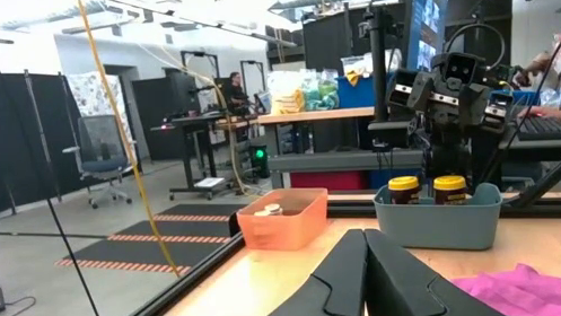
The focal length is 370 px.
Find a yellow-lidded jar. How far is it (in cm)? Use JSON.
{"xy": [403, 184], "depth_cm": 60.3}
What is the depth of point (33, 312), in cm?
218.2
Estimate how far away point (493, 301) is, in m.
0.40
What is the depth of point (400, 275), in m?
0.07
